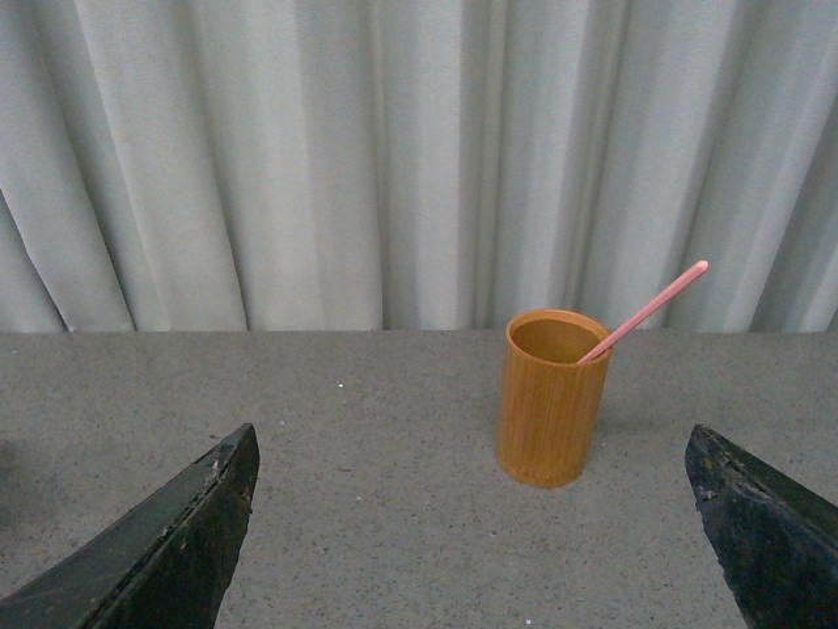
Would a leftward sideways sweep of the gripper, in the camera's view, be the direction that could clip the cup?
No
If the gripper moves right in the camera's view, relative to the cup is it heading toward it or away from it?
Toward it
